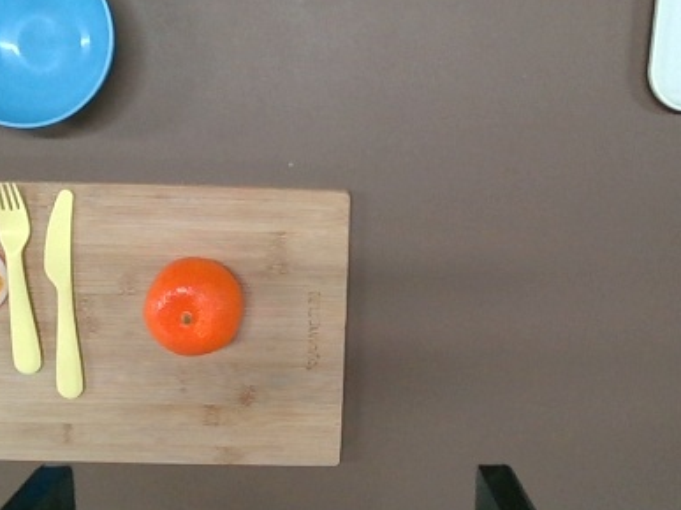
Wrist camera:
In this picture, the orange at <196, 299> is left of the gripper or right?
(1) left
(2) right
1
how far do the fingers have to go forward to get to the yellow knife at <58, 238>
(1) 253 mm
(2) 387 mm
2
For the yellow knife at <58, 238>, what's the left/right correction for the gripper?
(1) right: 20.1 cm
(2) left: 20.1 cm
2
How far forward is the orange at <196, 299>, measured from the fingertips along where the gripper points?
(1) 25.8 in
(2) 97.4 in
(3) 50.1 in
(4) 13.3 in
4
